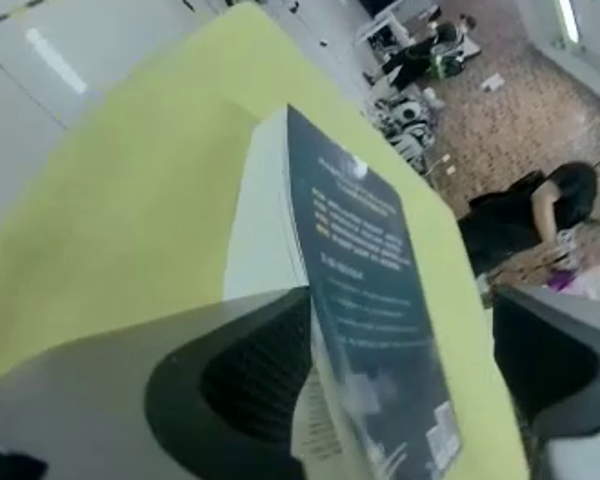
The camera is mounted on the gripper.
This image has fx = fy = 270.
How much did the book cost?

The photo doesn't show what the book cost, so I can't tell.

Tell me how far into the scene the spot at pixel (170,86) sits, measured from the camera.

18.9 centimetres

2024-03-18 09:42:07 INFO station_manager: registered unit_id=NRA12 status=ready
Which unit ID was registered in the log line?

The registered unit ID was NRA12.

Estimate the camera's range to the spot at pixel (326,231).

18.1 centimetres

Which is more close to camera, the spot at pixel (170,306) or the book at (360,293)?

the spot at pixel (170,306)

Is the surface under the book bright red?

No, the surface under the book is yellow-green.

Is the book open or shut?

The book is shut.

